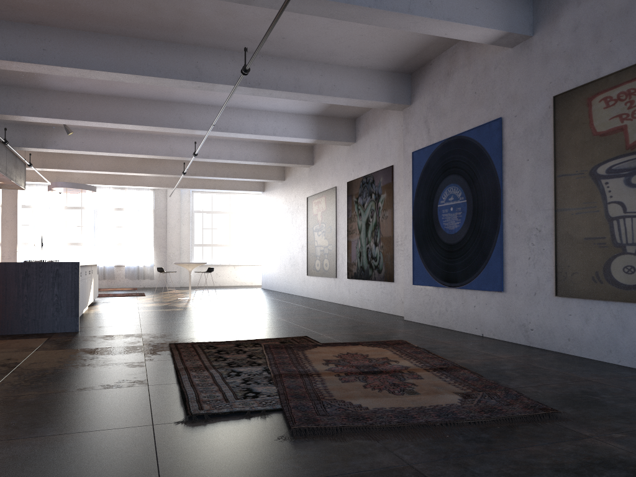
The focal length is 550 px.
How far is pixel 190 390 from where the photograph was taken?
3920 millimetres

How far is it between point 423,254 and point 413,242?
1.30 ft

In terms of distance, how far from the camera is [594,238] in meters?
5.30

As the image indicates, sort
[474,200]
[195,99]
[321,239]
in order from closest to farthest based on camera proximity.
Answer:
[474,200], [195,99], [321,239]

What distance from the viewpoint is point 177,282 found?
21.1 m

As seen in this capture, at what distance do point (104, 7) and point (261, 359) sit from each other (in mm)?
4591

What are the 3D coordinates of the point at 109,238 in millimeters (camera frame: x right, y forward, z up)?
(-8593, 20332, 456)

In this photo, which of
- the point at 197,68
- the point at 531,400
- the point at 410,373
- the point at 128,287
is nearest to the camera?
the point at 531,400

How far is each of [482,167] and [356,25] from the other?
2.42 m

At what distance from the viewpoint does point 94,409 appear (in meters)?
3.56

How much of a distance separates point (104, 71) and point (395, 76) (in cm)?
430

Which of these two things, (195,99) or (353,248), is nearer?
(195,99)

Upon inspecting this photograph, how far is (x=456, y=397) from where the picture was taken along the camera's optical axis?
3.71m

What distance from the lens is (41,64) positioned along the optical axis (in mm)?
6995

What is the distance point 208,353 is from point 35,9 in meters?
4.64

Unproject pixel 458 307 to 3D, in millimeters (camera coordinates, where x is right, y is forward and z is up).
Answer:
(1605, 7526, -775)

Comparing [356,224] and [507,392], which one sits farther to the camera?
[356,224]

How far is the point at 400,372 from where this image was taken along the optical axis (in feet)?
15.0

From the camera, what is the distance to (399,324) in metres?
8.32

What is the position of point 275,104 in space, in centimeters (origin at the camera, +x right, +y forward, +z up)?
(-126, 1050, 280)

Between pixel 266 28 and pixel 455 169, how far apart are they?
3.13m

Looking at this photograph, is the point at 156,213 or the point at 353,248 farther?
the point at 156,213

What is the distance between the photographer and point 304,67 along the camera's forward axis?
324 inches
